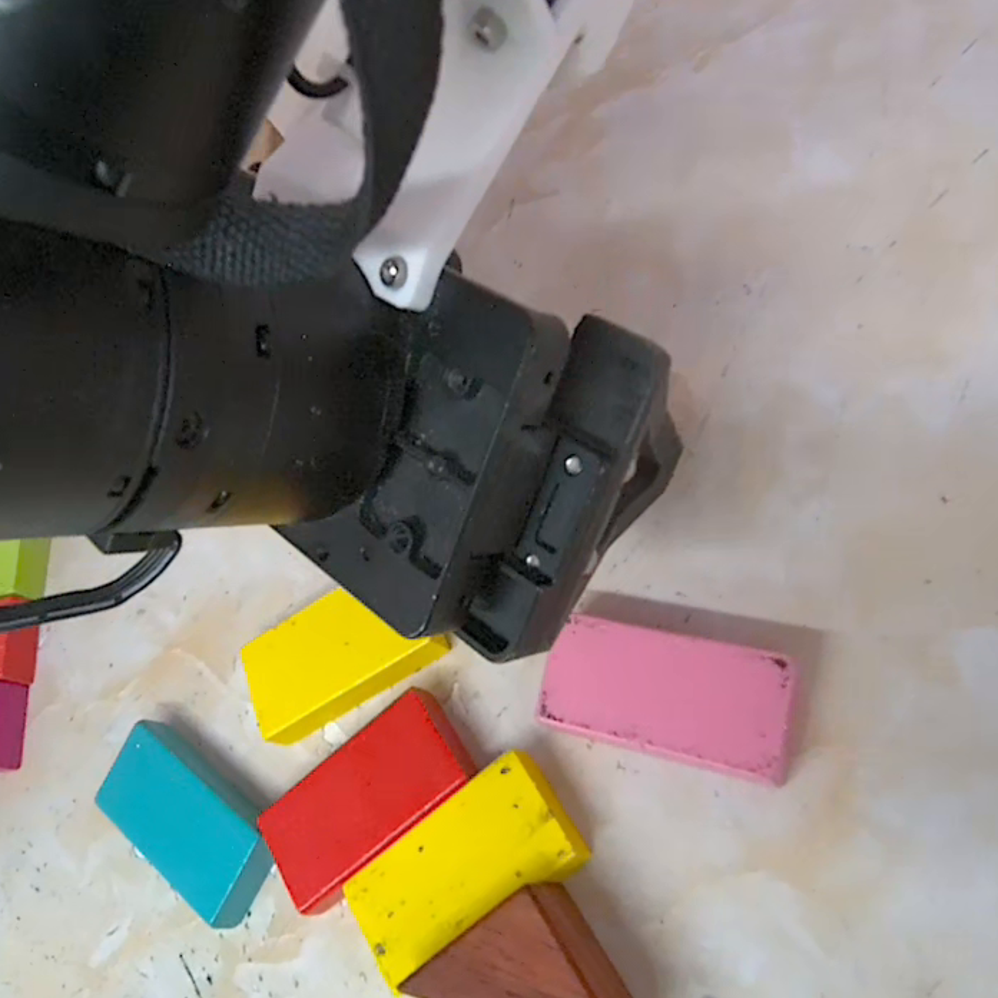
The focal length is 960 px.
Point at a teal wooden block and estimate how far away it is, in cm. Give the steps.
Location: (179, 811)
Edges: (120, 751), (259, 890)
Size in the image = √((259 − 120)² + (890 − 751)²) = 197 px
Real size ≈ 6.4 cm
Depth = focal length × real size / size in the image = 960 × 6.4 / 197 = 31.2 cm
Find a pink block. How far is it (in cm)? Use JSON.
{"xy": [656, 690], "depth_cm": 24.6}
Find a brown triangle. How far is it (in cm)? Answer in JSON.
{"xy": [523, 971], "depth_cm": 22.5}
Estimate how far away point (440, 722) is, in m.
0.27
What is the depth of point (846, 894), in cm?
22.7
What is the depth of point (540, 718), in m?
0.26
